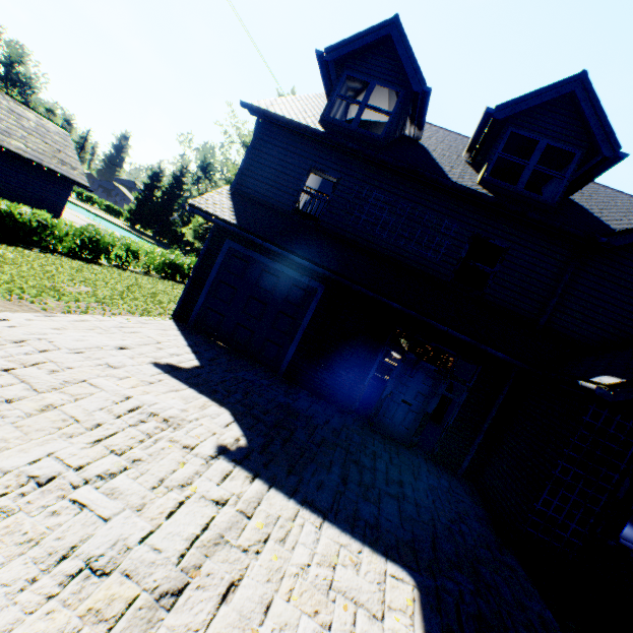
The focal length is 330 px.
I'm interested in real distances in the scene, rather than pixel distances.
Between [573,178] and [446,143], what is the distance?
14.4 ft

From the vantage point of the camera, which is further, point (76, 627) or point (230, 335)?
point (230, 335)

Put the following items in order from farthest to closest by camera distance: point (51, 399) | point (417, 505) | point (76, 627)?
point (417, 505)
point (51, 399)
point (76, 627)

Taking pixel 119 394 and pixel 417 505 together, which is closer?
pixel 119 394

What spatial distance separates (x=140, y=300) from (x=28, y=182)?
11.3 meters

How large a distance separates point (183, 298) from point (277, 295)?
3077 mm

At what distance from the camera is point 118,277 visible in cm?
1340

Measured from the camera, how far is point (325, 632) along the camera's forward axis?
308cm

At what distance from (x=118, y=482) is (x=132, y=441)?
0.70 m

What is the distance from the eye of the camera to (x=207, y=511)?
3766 millimetres

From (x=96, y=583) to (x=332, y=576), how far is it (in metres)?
2.34

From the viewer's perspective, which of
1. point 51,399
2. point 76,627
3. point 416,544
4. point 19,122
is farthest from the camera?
point 19,122

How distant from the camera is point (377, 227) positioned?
9.25 meters

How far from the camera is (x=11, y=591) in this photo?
242 cm

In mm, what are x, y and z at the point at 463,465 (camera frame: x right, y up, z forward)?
(3880, -3934, 8514)

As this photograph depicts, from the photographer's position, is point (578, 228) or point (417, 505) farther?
point (578, 228)

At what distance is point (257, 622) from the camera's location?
2.92 meters

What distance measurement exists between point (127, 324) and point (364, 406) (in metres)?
7.38

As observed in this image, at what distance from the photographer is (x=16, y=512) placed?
9.60 ft

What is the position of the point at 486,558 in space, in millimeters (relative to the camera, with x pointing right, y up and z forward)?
(2815, -4013, 5357)

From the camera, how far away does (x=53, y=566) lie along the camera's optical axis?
105 inches

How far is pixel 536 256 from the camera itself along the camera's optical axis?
27.6ft

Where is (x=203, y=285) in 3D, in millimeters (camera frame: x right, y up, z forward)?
(-3552, 991, 10283)
